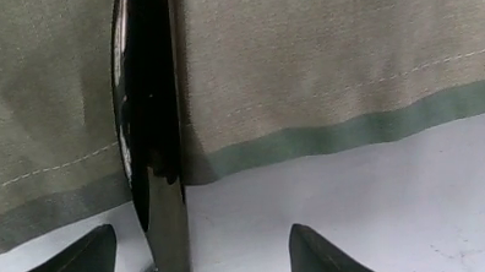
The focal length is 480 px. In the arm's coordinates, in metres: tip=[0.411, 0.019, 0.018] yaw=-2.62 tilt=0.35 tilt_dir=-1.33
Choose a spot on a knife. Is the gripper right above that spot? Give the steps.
Knife: at (142, 34)
Spot straight below the gripper: (198, 229)
Offset right in the picture ≈ -0.013 m
Offset up in the picture ≈ 0.065 m
Picture right, in the arm's axes = (cos(yaw), sin(yaw)) = (cos(-2.62), sin(-2.62)) = (-0.867, -0.498)
Picture up, in the arm's axes = (-sin(yaw), cos(yaw)) = (0.498, -0.867)
Move = offset right × picture right + offset up × picture up = -0.013 × (-0.867, -0.498) + 0.065 × (0.498, -0.867) = (0.044, -0.050) m
Goal = tip + move = (0.411, 0.019) + (0.044, -0.050) = (0.455, -0.031) m
Distance to move = √(0.044² + (-0.050)²) = 0.067 m
Lined up (within 0.02 m)? 0.067 ≥ 0.02, so no
